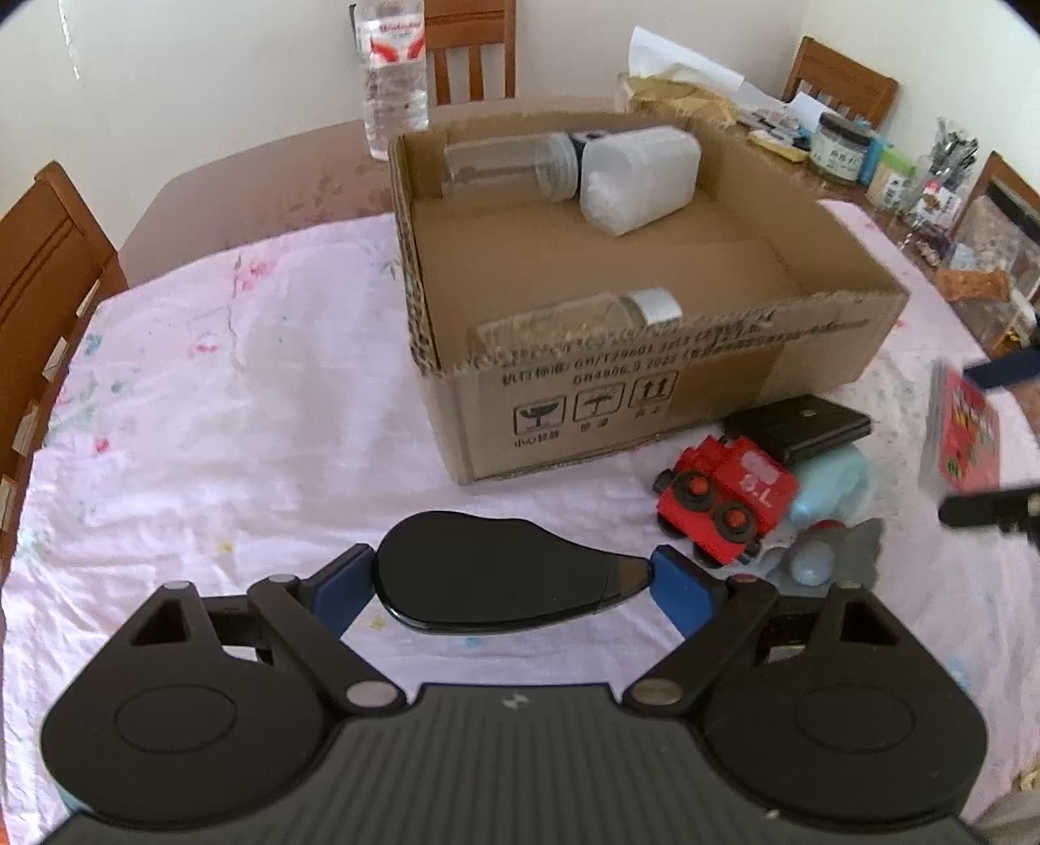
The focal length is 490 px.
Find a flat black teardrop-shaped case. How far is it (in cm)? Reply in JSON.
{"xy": [494, 575], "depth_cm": 13.2}
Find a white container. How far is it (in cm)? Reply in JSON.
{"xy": [639, 176], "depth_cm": 26.4}
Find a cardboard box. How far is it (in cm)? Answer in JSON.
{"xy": [650, 416], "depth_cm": 20.6}
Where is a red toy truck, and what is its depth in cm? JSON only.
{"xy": [727, 493], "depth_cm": 18.4}
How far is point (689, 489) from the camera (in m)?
0.18
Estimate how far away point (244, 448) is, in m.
0.22
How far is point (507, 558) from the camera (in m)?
0.14
